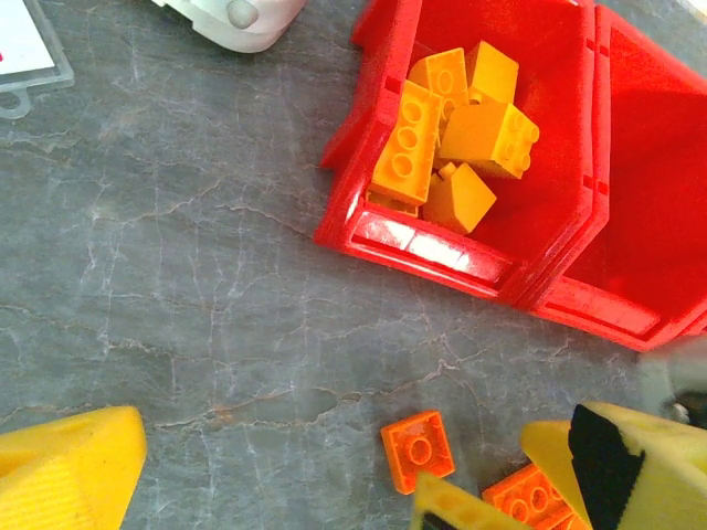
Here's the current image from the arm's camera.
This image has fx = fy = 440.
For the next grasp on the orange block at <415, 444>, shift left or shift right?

I'm going with right.

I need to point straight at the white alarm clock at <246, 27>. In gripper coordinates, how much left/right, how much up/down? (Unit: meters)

The gripper should go 0.052 metres left and 0.085 metres up.

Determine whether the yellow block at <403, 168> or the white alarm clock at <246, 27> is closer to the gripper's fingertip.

That's the yellow block.

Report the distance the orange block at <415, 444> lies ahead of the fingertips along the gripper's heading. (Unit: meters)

About 0.092 metres, forward only.

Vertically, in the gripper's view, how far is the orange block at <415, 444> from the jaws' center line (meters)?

Just 0.108 metres down.

